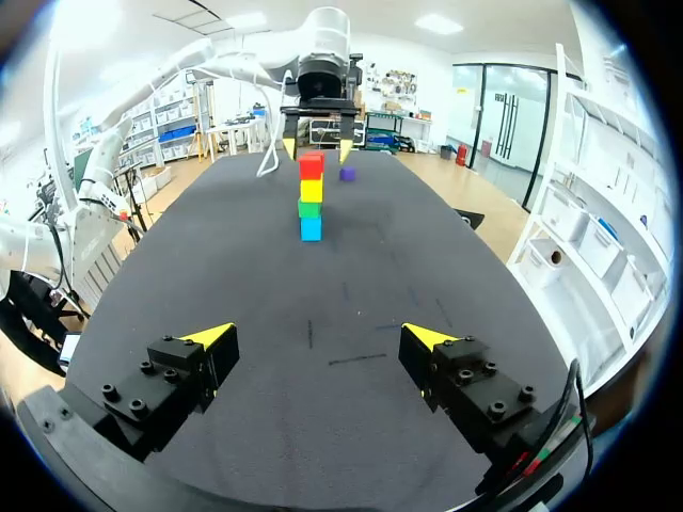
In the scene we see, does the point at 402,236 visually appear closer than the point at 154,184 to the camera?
Yes

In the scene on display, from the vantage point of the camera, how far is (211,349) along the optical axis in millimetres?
75

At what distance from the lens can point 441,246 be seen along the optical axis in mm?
349

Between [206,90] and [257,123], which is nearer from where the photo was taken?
[257,123]

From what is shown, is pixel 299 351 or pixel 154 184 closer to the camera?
pixel 299 351

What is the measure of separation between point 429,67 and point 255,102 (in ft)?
12.294

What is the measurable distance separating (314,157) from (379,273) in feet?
0.613

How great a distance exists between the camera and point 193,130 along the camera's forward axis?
3.487 meters

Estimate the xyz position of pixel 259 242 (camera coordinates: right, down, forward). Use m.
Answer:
(-0.105, -0.009, 0.343)

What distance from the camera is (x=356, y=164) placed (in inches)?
26.55

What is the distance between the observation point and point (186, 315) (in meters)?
0.225

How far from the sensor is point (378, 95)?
12.380ft

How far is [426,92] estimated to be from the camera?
3693 mm

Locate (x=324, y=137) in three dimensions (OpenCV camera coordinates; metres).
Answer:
(-0.035, -1.961, 3.648)

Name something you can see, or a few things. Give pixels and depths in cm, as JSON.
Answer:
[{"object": "purple cube", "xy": [346, 173], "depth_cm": 54.5}]

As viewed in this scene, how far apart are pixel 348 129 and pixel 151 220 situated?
2.411 m

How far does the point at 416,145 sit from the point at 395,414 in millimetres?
5082

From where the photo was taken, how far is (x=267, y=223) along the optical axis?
38.9 centimetres
